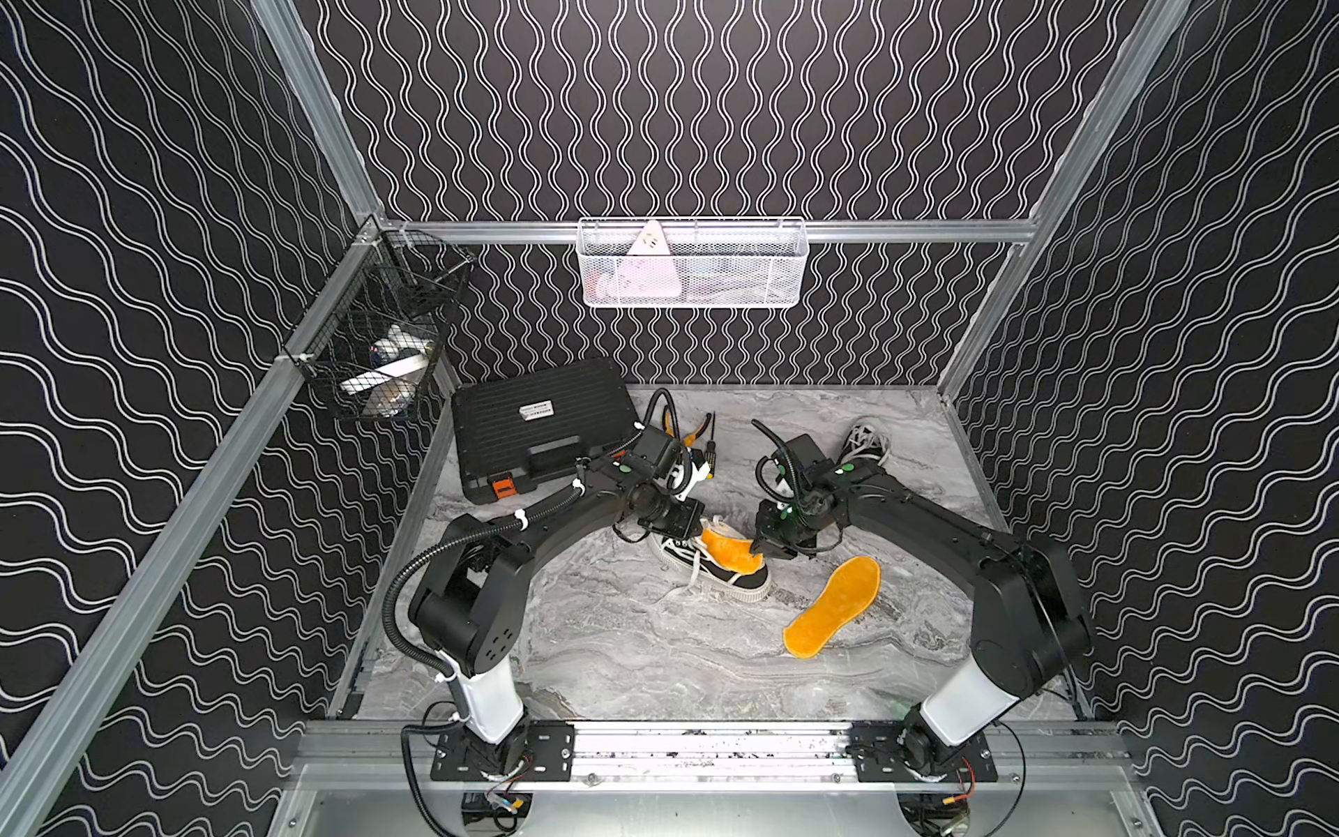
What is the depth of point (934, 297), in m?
1.086
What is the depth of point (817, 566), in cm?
95.0
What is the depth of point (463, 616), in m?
0.482
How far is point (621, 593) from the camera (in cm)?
92.0
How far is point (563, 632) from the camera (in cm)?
87.3
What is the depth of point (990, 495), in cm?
110.5
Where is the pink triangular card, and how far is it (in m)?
(637, 278), 0.896 m
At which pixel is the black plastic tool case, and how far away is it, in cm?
(510, 433), 105.7 cm
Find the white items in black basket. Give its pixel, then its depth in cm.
(388, 390), 83.9 cm
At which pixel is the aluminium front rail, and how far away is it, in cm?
(342, 758), 76.2 cm
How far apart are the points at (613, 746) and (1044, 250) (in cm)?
112.9
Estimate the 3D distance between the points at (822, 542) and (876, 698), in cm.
27.3
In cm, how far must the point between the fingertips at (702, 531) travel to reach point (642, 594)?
15.8
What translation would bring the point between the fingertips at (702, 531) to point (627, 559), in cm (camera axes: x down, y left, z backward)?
6.5, 13.5, -7.3
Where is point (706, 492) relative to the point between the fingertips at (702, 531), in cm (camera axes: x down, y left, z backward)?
-5.1, -1.7, -16.0
